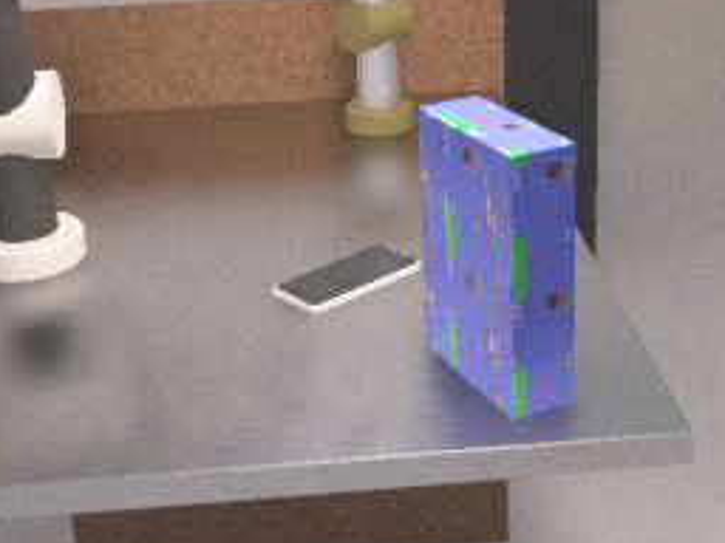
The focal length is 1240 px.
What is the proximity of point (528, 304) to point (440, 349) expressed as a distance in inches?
5.99

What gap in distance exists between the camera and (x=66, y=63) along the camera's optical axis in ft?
5.88

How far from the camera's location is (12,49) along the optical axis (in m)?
1.18

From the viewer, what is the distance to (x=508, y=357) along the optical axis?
985 mm

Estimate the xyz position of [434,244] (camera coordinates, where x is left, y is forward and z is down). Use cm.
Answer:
(-6.2, 106.2, -2.4)

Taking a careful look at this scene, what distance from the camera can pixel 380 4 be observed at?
5.269ft

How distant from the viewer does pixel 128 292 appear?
1.25 meters

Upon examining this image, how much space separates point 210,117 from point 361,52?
0.28m

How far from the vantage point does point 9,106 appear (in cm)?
122.2

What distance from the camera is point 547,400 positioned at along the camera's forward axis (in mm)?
1011

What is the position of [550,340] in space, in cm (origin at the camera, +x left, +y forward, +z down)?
(-15.0, 99.0, 5.4)

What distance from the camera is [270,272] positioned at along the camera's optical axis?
128.1 centimetres

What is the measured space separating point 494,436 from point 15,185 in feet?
1.90
